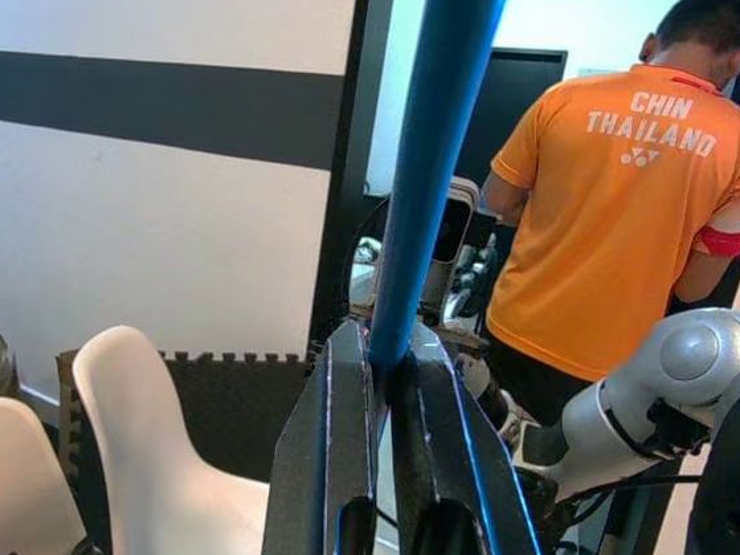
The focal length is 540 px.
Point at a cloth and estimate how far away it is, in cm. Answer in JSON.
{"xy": [628, 160], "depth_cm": 94.3}
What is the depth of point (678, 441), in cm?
32.4
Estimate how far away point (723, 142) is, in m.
0.925
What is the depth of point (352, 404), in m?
0.076
